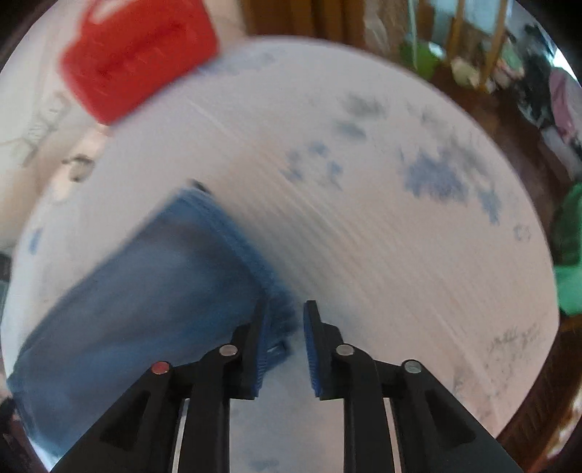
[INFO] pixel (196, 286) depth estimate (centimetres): 18.3
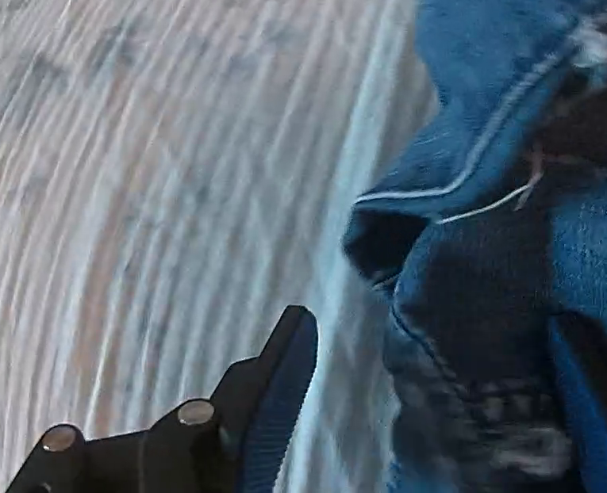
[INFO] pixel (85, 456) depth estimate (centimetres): 7.9
